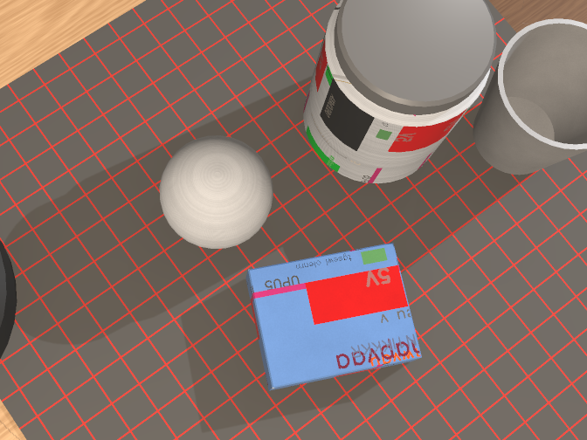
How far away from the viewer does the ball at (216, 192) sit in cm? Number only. 45.1
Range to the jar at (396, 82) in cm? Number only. 41.5
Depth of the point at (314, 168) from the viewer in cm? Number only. 53.0
